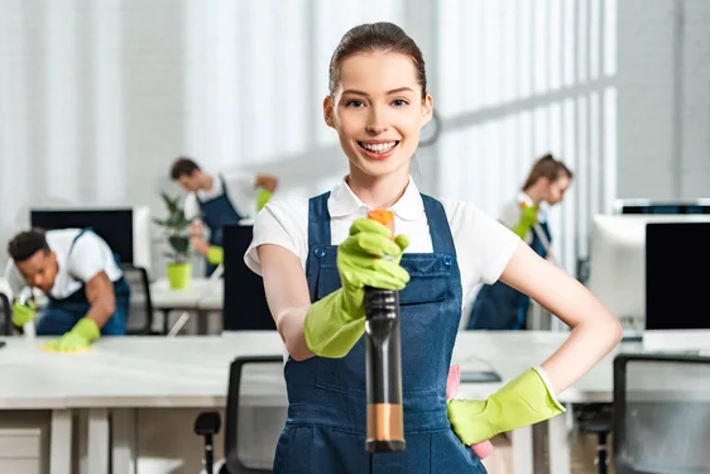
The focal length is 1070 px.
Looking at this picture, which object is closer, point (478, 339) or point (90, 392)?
point (90, 392)

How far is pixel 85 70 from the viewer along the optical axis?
7460 mm

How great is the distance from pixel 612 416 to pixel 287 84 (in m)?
4.88

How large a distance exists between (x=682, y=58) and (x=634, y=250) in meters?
4.10

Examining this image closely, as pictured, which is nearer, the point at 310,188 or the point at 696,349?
the point at 696,349

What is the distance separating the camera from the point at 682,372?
267 centimetres

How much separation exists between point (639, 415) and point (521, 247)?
4.88 ft

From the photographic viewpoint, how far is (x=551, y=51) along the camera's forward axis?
7.41 m

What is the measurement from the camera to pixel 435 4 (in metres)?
7.46

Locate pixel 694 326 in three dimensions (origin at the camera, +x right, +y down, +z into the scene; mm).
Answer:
(1059, 280, 3322)

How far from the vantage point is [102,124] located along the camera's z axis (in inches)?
294

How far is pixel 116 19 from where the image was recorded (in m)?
7.45

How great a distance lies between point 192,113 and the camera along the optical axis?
7440 millimetres

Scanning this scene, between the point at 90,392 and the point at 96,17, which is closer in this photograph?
the point at 90,392

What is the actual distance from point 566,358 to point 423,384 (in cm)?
20

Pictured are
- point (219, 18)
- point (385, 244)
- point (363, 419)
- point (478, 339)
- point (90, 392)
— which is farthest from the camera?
point (219, 18)

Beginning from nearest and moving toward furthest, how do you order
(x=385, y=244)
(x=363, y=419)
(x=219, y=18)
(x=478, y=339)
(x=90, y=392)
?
(x=385, y=244) < (x=363, y=419) < (x=90, y=392) < (x=478, y=339) < (x=219, y=18)

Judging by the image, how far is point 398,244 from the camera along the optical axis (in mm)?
1060

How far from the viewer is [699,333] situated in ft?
10.9

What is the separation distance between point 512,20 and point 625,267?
400 centimetres

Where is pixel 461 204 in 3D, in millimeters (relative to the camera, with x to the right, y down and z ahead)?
(142, -44, 1416)

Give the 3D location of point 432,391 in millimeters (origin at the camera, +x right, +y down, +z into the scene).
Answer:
(97, 192, 1327)

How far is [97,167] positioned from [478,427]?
21.2 feet
